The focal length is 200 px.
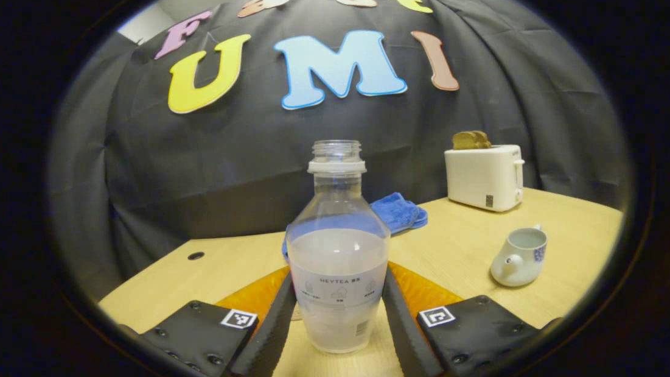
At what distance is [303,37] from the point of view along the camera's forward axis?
18.00 inches

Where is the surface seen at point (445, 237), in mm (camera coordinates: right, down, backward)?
(236, 120, -355)

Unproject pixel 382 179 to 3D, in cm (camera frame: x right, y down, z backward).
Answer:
(14.1, -2.8, -56.2)

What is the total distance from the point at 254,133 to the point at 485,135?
645mm

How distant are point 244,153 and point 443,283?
0.58m

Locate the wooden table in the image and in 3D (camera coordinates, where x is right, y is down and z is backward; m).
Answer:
(461, 244), at (0.246, 0.126, -0.306)

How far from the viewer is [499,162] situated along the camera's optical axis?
1.027 feet

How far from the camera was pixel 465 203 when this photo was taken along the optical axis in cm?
46.4

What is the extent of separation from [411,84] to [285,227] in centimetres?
65.8

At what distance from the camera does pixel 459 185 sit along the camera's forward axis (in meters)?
0.47

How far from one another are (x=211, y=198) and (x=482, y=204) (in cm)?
78.2

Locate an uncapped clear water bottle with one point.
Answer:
(337, 262)

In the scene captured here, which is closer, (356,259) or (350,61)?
(356,259)

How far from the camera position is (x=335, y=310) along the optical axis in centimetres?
9.6

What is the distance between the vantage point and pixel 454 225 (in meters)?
0.39

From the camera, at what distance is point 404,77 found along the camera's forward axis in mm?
504

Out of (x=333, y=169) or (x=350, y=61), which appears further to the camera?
(x=350, y=61)

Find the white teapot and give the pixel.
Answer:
(519, 257)

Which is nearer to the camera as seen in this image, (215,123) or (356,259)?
(356,259)

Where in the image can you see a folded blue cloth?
[397, 211]

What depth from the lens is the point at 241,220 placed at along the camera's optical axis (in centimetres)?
55.8

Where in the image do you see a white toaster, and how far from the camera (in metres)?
(485, 177), 0.364 metres
